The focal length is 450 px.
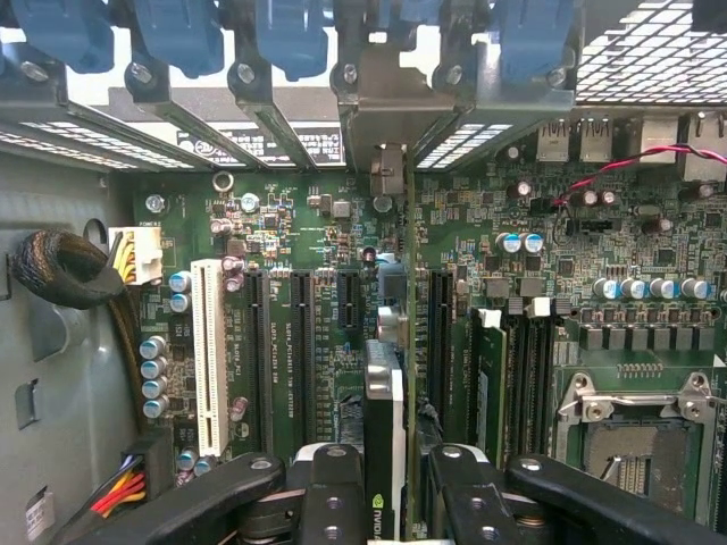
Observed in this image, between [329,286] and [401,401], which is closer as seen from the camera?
[401,401]

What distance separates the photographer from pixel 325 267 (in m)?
0.201

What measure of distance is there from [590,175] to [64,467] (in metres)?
0.239

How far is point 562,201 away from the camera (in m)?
0.189

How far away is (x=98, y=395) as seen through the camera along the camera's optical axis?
0.183 meters

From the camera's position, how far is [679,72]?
12.7 cm

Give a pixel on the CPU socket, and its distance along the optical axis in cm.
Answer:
(642, 421), 20.9 cm

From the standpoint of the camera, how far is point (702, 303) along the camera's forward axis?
20.5cm

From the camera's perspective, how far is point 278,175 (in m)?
0.196

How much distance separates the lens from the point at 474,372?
0.669 feet

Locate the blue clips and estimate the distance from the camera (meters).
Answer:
(290,34), 0.075 meters

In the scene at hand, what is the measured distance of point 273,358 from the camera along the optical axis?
0.671ft

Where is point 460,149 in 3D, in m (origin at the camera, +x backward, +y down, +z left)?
(-0.138, -0.040, -0.030)

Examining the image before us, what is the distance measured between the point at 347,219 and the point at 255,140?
0.168ft

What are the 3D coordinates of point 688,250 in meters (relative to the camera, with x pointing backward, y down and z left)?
(-0.202, -0.012, -0.149)

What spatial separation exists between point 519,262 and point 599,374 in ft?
0.215

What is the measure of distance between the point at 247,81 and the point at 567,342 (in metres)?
0.180

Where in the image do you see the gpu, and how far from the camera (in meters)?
(385, 414), 0.134 meters

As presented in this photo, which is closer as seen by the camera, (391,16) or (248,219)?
(391,16)

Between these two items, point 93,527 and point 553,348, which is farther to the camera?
point 553,348

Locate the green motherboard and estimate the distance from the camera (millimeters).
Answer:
(297,227), 199 millimeters
